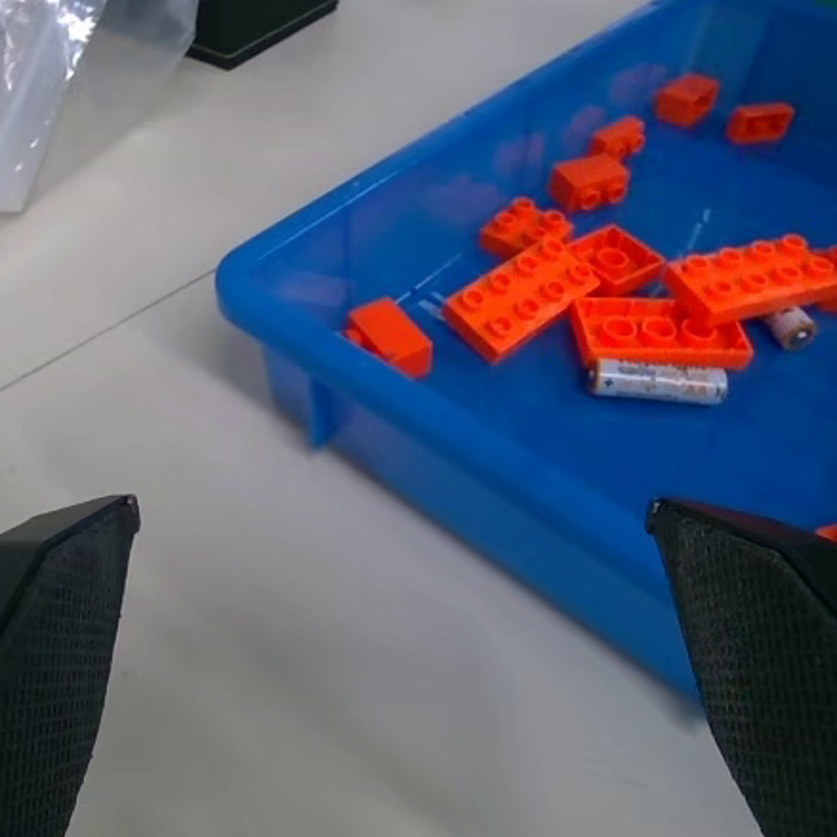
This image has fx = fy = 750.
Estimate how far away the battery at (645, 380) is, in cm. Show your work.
True size ≈ 4.7 cm
Endpoints: (589, 376), (726, 388)
Size in the image = √((726 − 589)² + (388 − 376)²) = 138 px
Depth = focal length × true size / size in the image = 750 × 4.7 / 138 = 25.5 cm
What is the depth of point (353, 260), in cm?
26.2
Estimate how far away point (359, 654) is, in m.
0.208
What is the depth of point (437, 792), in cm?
18.5
